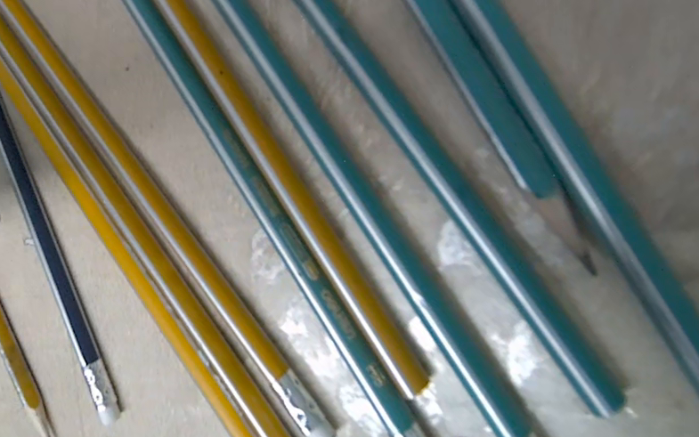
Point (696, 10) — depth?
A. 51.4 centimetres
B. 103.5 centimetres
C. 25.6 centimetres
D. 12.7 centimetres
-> D
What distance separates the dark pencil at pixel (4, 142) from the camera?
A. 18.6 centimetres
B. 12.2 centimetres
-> A
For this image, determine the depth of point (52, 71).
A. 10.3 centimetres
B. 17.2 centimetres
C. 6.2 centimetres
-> B
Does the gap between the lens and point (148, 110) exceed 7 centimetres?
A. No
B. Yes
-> B
